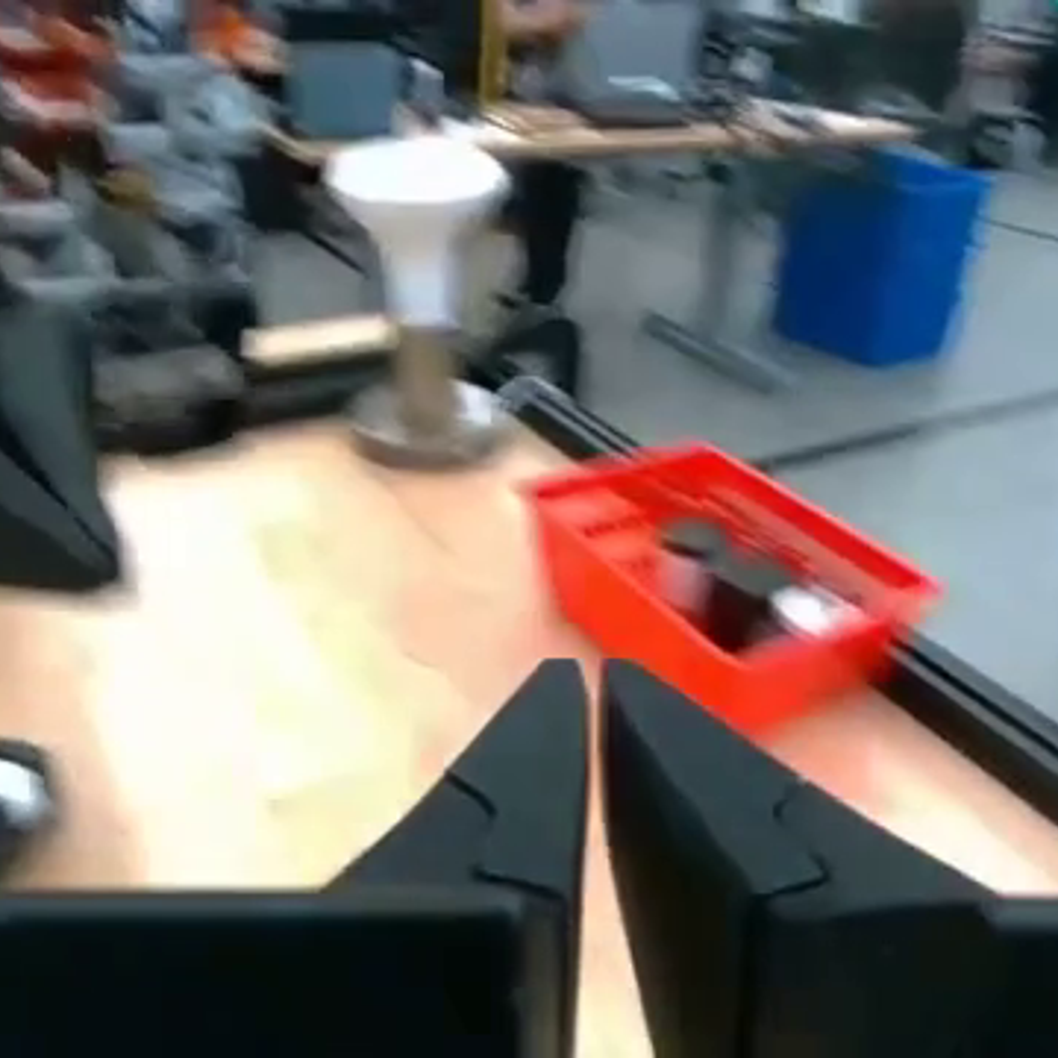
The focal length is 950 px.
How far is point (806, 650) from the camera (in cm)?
35.2
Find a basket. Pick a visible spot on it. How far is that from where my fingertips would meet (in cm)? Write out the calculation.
Where the fingertips would meet: pixel (588, 695), depth ~ 10.9 cm
Basket: pixel (603, 504), depth ~ 46.2 cm
Ahead = object depth - fingertip depth = 46.2 - 10.9 = 35.3 cm
Right of the fingertips ~ 4.2 cm
Down from the fingertips ~ -3.3 cm
Distance = sqrt(ahead**2 + right**2 + down**2) = sqrt(35.3**2 + 4.2**2 + (-3.3)**2) = 35.7 cm
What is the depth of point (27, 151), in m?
1.907
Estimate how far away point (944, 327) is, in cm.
314.5
